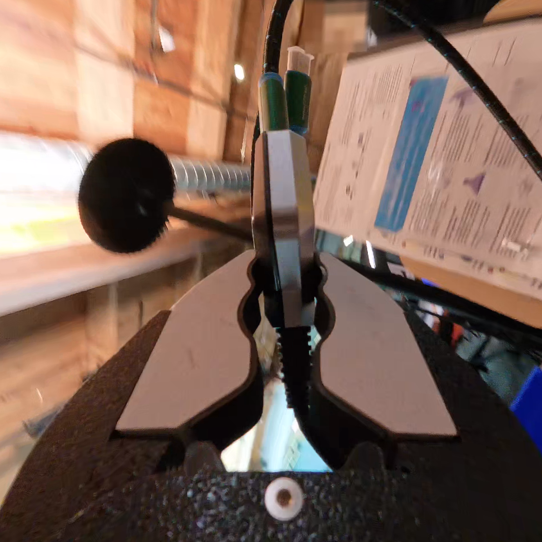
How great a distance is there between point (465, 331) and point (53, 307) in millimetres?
3740

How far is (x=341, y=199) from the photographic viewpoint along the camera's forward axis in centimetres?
56.7

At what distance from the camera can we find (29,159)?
1505 mm

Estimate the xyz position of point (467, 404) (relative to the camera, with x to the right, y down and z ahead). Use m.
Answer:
(0.042, 0.029, 0.064)

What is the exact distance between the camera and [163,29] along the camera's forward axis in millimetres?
2879

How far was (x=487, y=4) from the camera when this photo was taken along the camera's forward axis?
3.367ft

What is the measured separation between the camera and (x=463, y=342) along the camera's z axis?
9.824 ft

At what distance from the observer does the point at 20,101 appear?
210.4cm

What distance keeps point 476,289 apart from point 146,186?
106.5cm

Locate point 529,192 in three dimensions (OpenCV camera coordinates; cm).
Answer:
(29.3, -8.8, 34.4)

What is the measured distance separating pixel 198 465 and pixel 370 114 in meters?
0.573

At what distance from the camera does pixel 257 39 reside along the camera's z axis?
4.142 meters

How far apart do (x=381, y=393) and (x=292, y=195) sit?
60 mm

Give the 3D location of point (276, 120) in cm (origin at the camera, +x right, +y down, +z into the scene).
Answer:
(0.3, -5.3, 11.4)

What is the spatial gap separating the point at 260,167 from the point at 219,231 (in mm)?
912

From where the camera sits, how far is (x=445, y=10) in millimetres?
1085

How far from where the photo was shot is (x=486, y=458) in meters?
0.055
